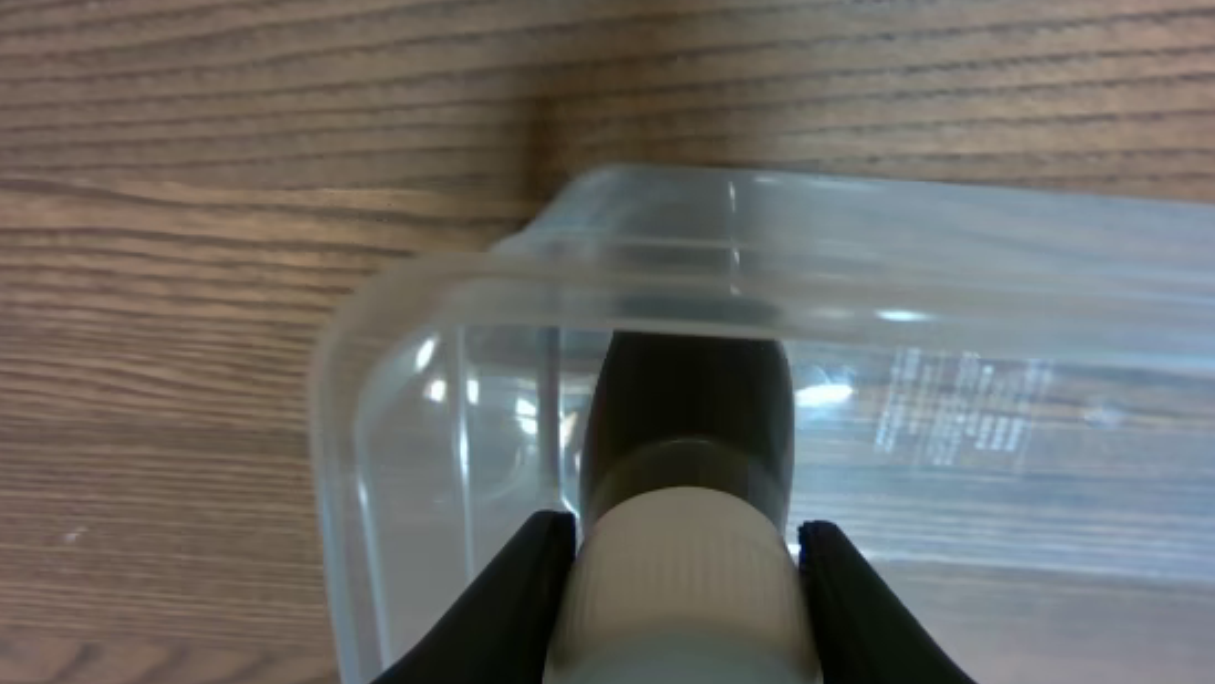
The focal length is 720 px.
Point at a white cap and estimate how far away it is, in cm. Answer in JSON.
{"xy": [684, 565], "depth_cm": 7.4}
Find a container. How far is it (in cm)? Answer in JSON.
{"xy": [1087, 364], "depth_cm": 18.9}
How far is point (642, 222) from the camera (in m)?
0.172
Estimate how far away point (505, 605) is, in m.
0.069
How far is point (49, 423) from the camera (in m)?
0.208
